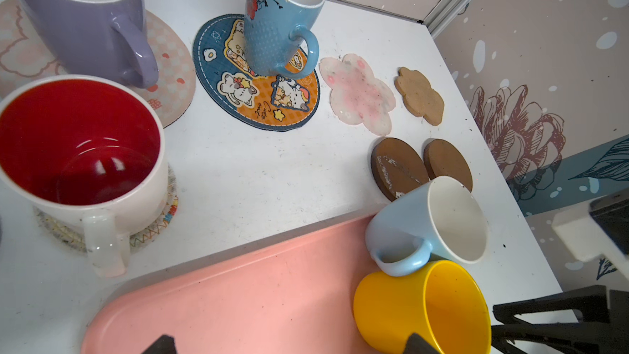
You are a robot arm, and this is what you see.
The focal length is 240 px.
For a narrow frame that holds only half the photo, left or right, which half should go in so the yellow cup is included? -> right
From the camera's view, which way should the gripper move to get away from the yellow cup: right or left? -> left
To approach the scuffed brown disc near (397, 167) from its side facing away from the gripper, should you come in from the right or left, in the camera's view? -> right
